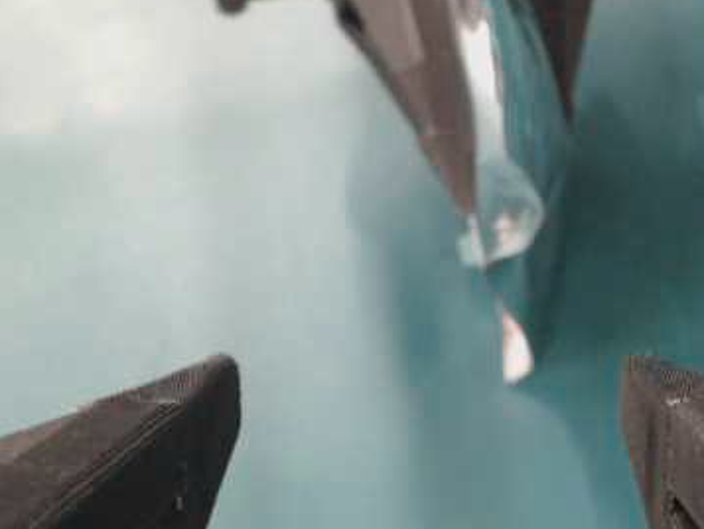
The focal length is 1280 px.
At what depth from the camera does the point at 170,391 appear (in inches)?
5.37

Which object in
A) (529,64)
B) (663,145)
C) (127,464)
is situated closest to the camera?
(127,464)

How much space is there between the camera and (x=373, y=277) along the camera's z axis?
430 millimetres

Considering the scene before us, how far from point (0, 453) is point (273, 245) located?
328mm

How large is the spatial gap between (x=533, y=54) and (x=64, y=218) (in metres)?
0.219

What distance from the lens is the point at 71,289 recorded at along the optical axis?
45.1 cm

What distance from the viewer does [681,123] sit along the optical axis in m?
0.432

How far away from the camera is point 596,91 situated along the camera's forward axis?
17.47 inches

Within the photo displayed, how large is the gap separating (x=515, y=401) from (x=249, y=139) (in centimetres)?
13.9

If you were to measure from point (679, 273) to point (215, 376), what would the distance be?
0.290 meters

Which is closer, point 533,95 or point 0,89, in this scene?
point 533,95

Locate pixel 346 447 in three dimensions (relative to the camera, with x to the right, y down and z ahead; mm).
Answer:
(-2, 58, 406)

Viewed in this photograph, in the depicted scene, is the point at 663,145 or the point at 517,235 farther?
the point at 663,145

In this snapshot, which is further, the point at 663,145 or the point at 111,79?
the point at 111,79

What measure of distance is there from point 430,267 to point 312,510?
9.0 centimetres

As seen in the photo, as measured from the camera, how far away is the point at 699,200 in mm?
419

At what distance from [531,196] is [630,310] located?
0.370ft

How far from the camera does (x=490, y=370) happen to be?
408 millimetres

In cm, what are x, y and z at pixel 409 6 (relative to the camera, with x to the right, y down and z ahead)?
(1.6, -7.1, 35.8)

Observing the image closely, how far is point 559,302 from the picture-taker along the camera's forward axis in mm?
413

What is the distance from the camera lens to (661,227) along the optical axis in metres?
0.417

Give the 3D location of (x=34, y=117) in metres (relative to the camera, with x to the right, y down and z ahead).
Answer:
(-0.117, -0.054, 0.486)

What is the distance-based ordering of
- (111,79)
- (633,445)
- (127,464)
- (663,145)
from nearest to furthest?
(127,464)
(633,445)
(663,145)
(111,79)
